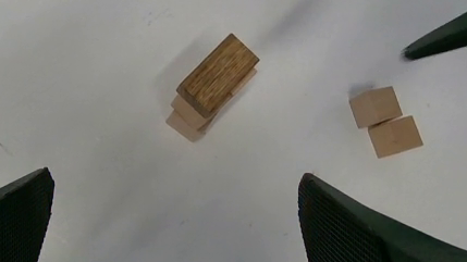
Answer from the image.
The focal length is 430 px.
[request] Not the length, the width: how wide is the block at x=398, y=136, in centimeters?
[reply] 4.0 cm
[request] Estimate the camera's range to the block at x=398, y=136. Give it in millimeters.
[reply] 384 mm
